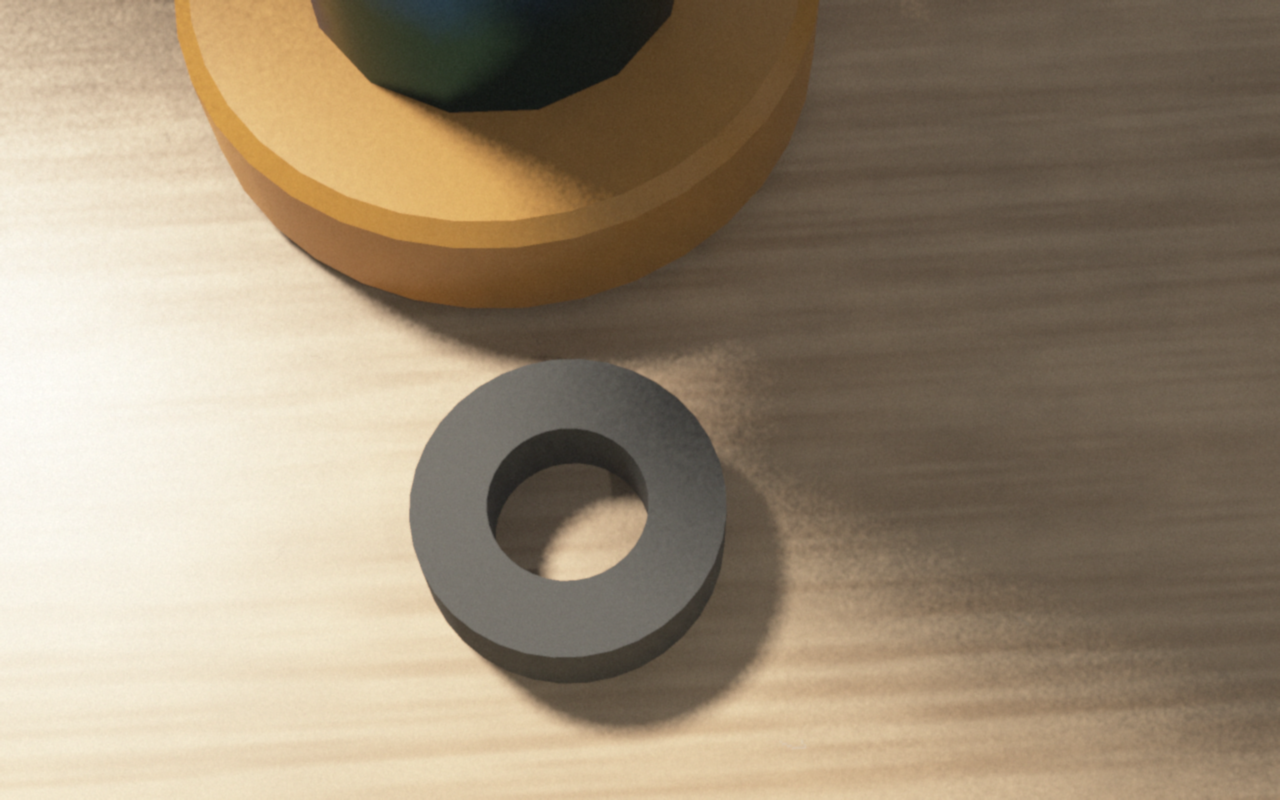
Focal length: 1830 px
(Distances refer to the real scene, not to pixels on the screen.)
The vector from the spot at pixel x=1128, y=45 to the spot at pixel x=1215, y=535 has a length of 4.7 inches.
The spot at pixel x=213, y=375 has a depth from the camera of 15.5 inches.
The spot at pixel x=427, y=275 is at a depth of 15.1 inches.
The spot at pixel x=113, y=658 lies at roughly 14.6 inches from the camera.
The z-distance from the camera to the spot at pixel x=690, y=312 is 15.7 inches.
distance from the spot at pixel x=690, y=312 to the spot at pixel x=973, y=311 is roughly 2.4 inches
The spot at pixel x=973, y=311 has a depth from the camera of 15.6 inches.
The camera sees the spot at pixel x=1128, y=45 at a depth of 16.7 inches.
